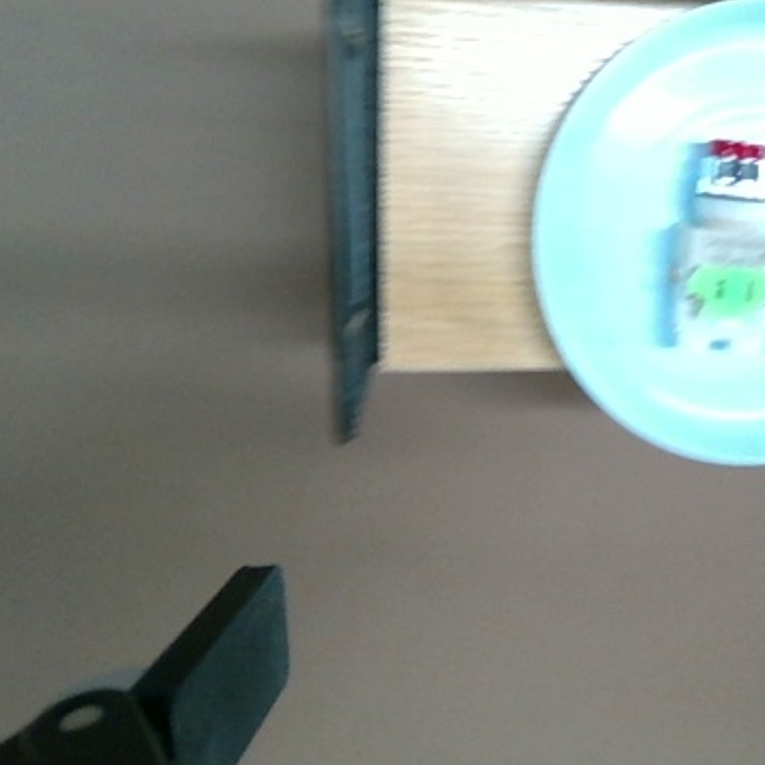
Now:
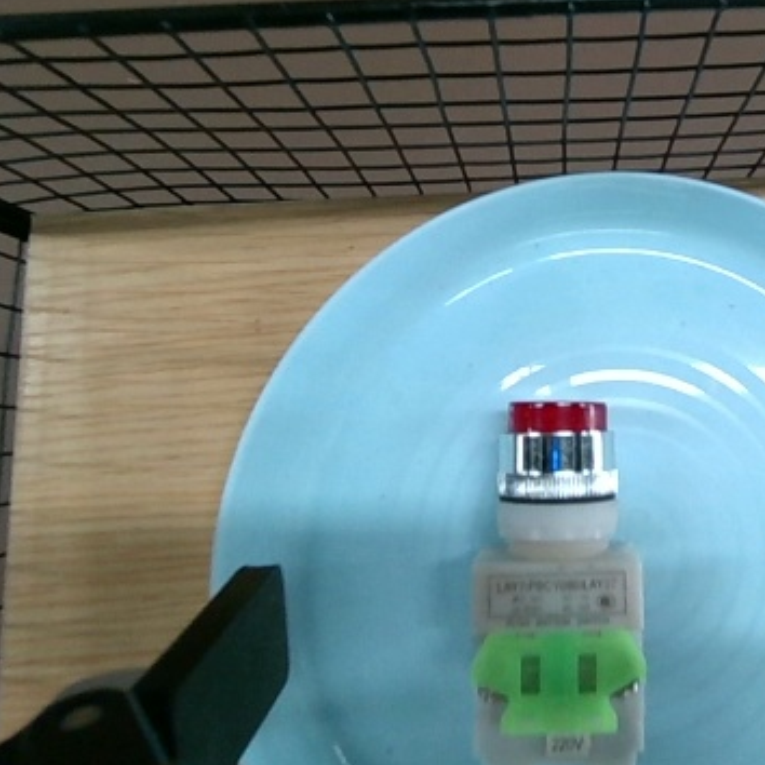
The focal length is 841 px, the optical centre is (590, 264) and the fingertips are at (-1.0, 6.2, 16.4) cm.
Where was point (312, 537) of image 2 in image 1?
[583, 206]
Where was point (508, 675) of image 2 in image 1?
[709, 288]
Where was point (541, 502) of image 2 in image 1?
[731, 199]
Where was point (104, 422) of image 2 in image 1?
[437, 119]
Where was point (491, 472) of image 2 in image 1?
[690, 177]
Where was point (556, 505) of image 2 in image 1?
[739, 201]
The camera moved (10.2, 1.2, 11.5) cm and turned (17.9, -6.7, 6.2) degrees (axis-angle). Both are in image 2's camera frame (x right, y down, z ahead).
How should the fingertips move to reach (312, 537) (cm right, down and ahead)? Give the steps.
Match in image 1: (583, 206)
Lens distortion: small
Corrected for the turn = (583, 206) rotated by (-17.9, 6.7, -6.2) degrees = (692, 469)
Disparity in x = 692 - 312 = 380 px
Pixels from centre = 692 - 590 = 102 px
Depth = (focal length * move right - pixels from centre * move ahead) / disparity = (841 * 10.2 - 102 * 11.5) / 380 = (8578.2 - 1173) / 380 = 7405.2 / 380 = 19.5 cm
Right of the camera = (x - centre x) * depth / focal length = (312 - 590) * 19.5 / 841 = -6.4 cm
Down from the camera = (y - centre y) * depth / focal length = (537 - 264) * 19.5 / 841 = 6.3 cm
Offset = (right, down, depth) - fingertips = (-6.4, 6.3, 19.5) - (-1.0, 6.2, 16.4) = (-5.4, 0.1, 3.1) cm
Is that point where the fingertips would close? no
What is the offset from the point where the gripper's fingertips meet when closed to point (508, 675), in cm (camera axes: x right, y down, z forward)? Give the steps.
Match in image 1: (709, 288)
Lens distortion: small
Corrected for the turn = (709, 288) rotated by (-17.9, 6.7, -6.2) degrees = (839, 546)
Disparity in x = 839 - 508 = 331 px
Pixels from centre = 839 - 590 = 249 px
Depth = (focal length * move right - pixels from centre * move ahead) / disparity = (841 * 10.2 - 249 * 11.5) / 331 = (8578.2 - 2863.5) / 331 = 5714.7 / 331 = 17.3 cm
Right of the camera = (x - centre x) * depth / focal length = (508 - 590) * 17.3 / 841 = -1.7 cm
Down from the camera = (y - centre y) * depth / focal length = (675 - 264) * 17.3 / 841 = 8.5 cm
Offset = (right, down, depth) - fingertips = (-1.7, 8.5, 17.3) - (-1.0, 6.2, 16.4) = (-0.7, 2.3, 0.9) cm
Is that point where the fingertips would close? no
